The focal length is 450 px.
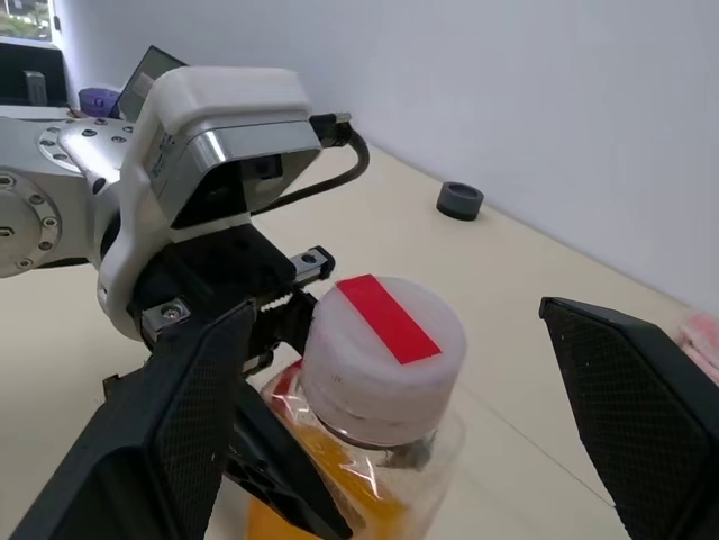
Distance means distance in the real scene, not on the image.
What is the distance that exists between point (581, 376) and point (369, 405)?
0.046 m

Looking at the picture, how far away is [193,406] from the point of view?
68 millimetres

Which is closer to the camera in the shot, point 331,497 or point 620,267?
point 331,497

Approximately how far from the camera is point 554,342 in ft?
0.322

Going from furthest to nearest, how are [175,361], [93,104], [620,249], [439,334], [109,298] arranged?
[93,104] > [620,249] > [109,298] > [439,334] > [175,361]

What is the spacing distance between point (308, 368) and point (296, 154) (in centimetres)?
6.3

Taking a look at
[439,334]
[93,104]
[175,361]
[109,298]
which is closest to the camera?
[175,361]

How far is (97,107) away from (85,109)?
2.3cm

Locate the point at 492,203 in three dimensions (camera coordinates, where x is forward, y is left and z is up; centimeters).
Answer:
(70.0, -22.2, 10.8)

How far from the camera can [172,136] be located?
11.8 centimetres

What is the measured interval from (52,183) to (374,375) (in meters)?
0.158

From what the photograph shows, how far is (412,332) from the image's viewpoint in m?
0.110

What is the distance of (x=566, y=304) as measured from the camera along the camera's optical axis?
0.311 feet

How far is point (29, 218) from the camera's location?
0.173m

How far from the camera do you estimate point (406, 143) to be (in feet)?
2.578

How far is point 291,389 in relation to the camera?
127 millimetres

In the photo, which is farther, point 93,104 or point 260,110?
point 93,104

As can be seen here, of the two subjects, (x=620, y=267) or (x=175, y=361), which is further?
(x=620, y=267)

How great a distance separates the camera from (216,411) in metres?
0.077

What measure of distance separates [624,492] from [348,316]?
65mm

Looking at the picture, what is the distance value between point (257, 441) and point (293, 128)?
0.089m

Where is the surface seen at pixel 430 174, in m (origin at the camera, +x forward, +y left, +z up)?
(0.766, -0.136, 0.167)

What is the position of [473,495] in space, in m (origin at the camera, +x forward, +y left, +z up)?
(0.269, -0.074, -0.137)
